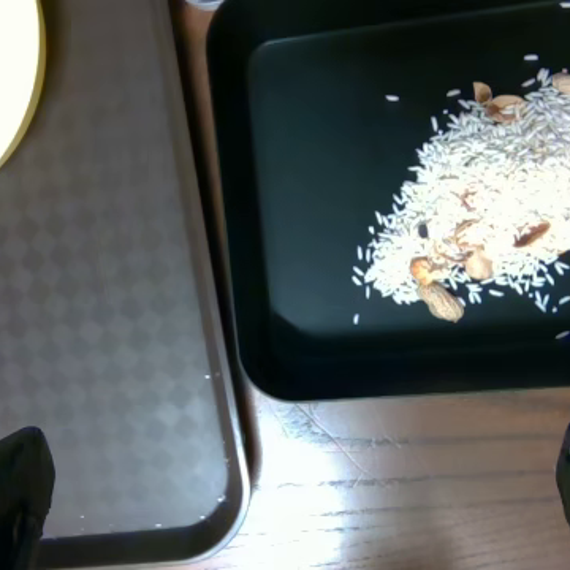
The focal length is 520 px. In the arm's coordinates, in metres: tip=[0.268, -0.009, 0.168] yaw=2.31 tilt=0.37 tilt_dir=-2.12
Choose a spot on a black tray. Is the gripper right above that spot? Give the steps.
Black tray: pixel (311, 57)
Spot straight below the gripper: (332, 325)
Offset right in the picture ≈ -0.012 m
Offset up in the picture ≈ 0.137 m
Picture right, in the arm's axes = (cos(yaw), sin(yaw)) = (cos(2.31), sin(2.31)) = (-0.674, 0.739)
Picture up, in the arm's axes = (-sin(yaw), cos(yaw)) = (-0.739, -0.674)
Move = offset right × picture right + offset up × picture up = -0.012 × (-0.674, 0.739) + 0.137 × (-0.739, -0.674) = (-0.093, -0.101) m
Goal = tip + move = (0.268, -0.009) + (-0.093, -0.101) = (0.175, -0.110) m
Distance to move = √((-0.093)² + (-0.101)²) = 0.137 m
Lined up (within 0.02 m)? 0.137 ≥ 0.02, so no
